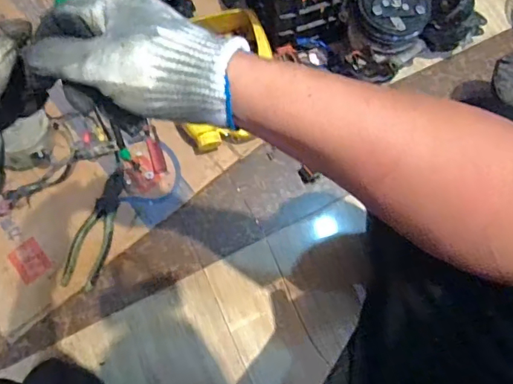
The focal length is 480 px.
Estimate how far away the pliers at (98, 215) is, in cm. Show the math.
Edges: (123, 171), (85, 288)
Real size across the view ≈ 19.8 cm
Size in pixels = √((123 - 85)² + (288 - 171)²) = 123 px
Depth = focal length × real size / size in pixels = 480 × 19.8 / 123 = 77.3 cm
